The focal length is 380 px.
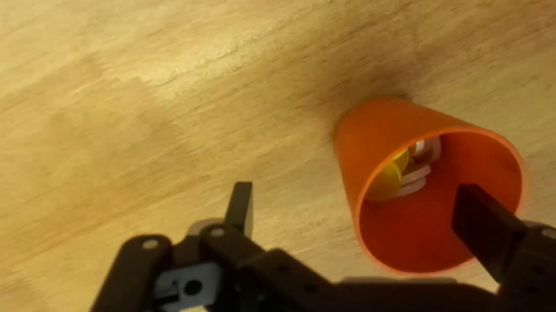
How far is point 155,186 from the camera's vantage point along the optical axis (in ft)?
0.797

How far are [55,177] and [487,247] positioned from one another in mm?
235

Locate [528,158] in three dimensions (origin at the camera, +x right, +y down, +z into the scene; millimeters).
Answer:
(174, 2, 261)

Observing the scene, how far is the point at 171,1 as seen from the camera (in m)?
0.197

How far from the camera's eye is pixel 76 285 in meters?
0.271

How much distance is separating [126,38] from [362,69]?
0.134 meters

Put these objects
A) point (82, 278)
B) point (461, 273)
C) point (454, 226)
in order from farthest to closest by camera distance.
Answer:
1. point (461, 273)
2. point (82, 278)
3. point (454, 226)

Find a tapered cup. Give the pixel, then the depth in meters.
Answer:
(377, 131), 0.181 meters

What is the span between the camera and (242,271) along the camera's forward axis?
0.094m

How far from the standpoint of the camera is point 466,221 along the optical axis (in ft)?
0.495

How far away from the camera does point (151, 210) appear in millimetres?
251

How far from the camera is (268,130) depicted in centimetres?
23.4

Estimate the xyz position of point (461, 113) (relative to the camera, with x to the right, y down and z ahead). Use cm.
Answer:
(11.8, -2.8, 24.1)

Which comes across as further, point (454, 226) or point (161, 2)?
point (161, 2)

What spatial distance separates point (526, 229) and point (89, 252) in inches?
10.03

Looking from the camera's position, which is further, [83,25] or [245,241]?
[83,25]

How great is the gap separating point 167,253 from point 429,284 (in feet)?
0.230

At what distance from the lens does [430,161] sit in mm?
218
